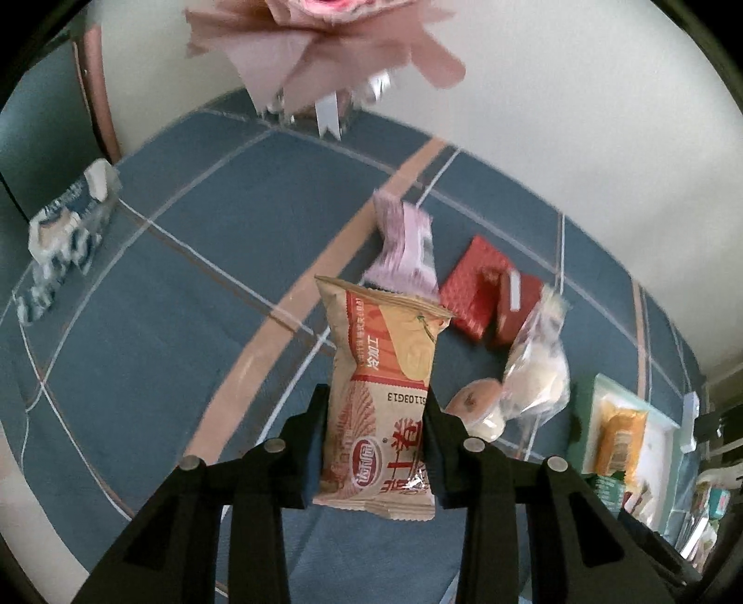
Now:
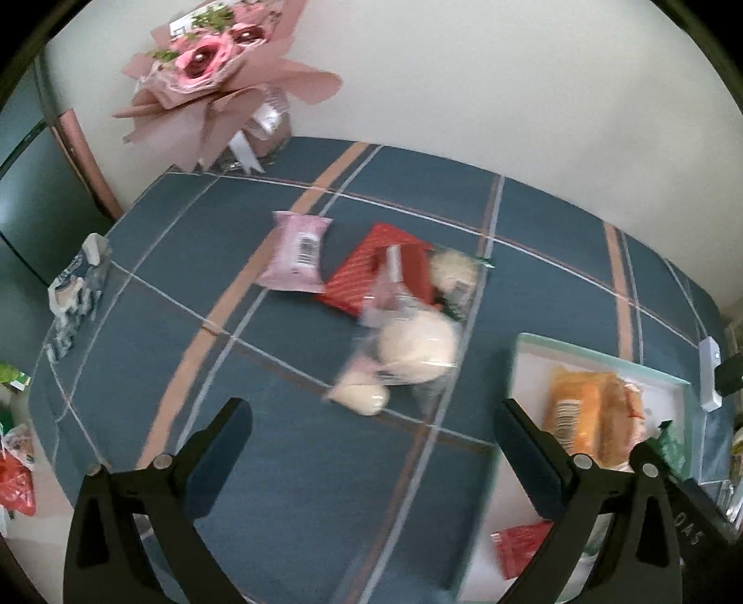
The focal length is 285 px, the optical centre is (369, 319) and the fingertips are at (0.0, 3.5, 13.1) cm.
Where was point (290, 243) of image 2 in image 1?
[412, 238]
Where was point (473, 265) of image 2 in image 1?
[561, 303]
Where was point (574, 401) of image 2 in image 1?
[627, 432]
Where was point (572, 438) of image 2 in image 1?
[626, 461]
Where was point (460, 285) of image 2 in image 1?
[554, 321]
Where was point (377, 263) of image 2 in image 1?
[481, 283]
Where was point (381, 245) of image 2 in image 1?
[487, 264]
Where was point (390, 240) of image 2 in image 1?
[493, 261]
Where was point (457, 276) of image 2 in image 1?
[550, 312]
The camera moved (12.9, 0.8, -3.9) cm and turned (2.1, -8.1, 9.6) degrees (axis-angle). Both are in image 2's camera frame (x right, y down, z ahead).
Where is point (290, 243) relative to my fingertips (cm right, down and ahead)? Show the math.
In image 1: (412, 238)
Lens distortion: small
With the camera's turn undone = (412, 238) rotated by (-2.1, 8.1, -9.6) degrees = (440, 237)
Shift in x = 440 - 290 = 150 px
Pixels from centre = 440 - 369 = 71 px
Depth = (focal length * move right - pixels from centre * move ahead) / shift = (285 * 12.9 - 71 * (-3.9)) / 150 = (3676.5 - (-276.9)) / 150 = 3953.4 / 150 = 26.4 cm
Right of the camera: about -7.8 cm
Down from the camera: about -7.5 cm
From the fingertips = (right, down, depth) - fingertips = (-7.8, -7.5, 26.4) - (0.0, 3.5, 13.1) = (-7.8, -11.0, 13.3) cm
Between the fingers? no
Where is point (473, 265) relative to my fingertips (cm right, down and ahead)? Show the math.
In image 1: (561, 303)
Lens distortion: too large to triangulate
Depth by eye: about 26.1 cm
Right of the camera: about 10.1 cm
Down from the camera: about -5.2 cm
From the fingertips = (right, down, depth) - fingertips = (10.1, -5.2, 26.1) - (0.0, 3.5, 13.1) = (10.1, -8.7, 13.0) cm
Between the fingers? no
